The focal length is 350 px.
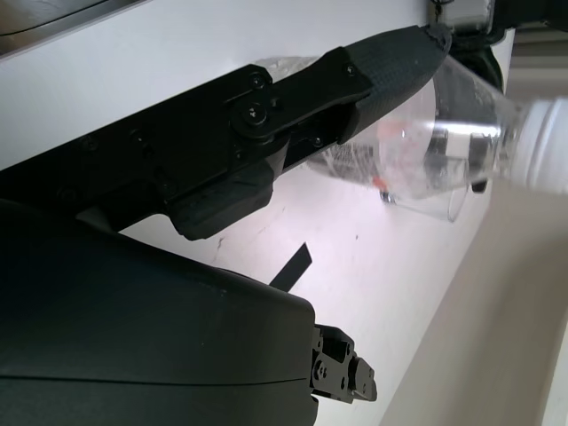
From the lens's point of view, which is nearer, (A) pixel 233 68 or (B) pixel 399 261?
(A) pixel 233 68

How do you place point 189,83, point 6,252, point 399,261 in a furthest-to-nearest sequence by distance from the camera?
1. point 399,261
2. point 189,83
3. point 6,252

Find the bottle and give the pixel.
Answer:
[443, 98]

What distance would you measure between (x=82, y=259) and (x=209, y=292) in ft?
0.078

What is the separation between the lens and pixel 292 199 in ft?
0.935

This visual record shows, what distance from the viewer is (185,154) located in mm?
69

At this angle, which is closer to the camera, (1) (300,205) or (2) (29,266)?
(2) (29,266)

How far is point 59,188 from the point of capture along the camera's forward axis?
2.44 inches

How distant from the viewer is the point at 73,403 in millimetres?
48

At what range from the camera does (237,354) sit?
0.072 metres

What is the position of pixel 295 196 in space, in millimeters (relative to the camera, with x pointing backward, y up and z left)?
(-288, 14, -4)

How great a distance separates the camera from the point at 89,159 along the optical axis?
6.4cm

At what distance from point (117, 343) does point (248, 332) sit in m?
0.028

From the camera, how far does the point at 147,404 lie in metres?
0.057

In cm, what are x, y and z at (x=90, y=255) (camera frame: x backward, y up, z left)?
(-5.2, -0.6, 3.0)

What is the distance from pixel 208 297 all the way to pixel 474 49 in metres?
0.380

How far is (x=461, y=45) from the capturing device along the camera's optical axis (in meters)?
0.343
